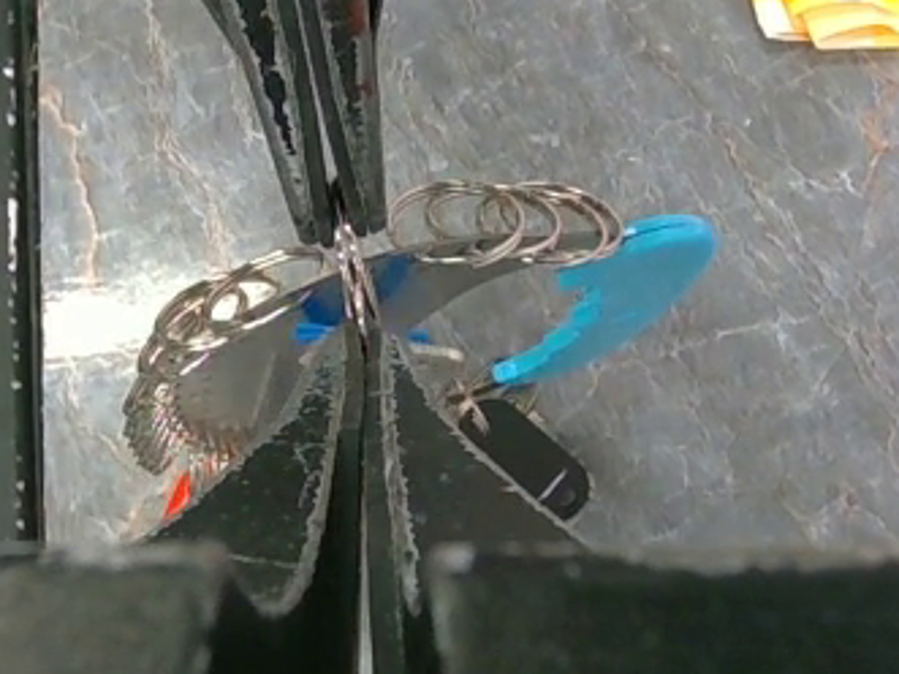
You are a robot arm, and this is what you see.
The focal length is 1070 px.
Is the robot's tool lined up with the blue tag seen at 631,289, allowing 42 mm of error? No.
How far forward until the jaws are level with the blue tag seen at 631,289? Use a full sentence. Projected onto the approach axis, the distance from the fingertips to the blue tag seen at 631,289 comes to 42 mm.
